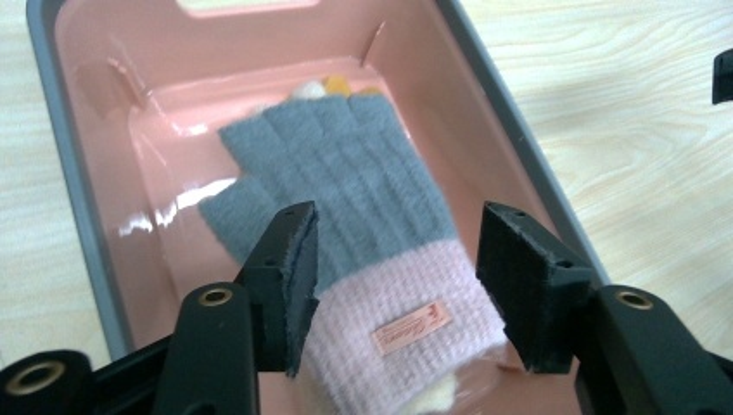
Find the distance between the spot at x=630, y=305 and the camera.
The range from the camera to the spot at x=630, y=305 is 64 millimetres.
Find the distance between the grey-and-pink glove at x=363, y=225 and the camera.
The range from the camera to the grey-and-pink glove at x=363, y=225 is 164 millimetres.
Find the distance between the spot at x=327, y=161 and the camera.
The range from the camera to the spot at x=327, y=161 is 185 millimetres.
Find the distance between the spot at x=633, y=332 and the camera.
The range from the camera to the spot at x=633, y=332 is 57 millimetres.
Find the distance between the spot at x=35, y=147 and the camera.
The range from the camera to the spot at x=35, y=147 is 209 millimetres.
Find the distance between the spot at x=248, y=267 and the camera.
The range from the camera to the spot at x=248, y=267 is 72 millimetres.
